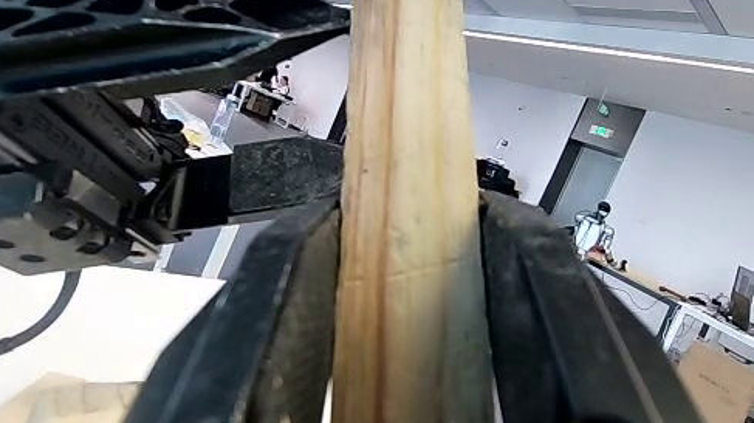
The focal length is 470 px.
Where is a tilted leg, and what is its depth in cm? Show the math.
Position in the image: (406, 87)
Edge pixels: (341, 199), (479, 199)
Span in the image = 479 - 341 = 138 px
Real span ≈ 2.6 cm
Depth = focal length * real span / span in the image = 470 * 2.6 / 138 = 8.9 cm
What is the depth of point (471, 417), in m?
0.075
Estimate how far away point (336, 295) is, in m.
0.082
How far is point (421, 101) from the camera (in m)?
0.095
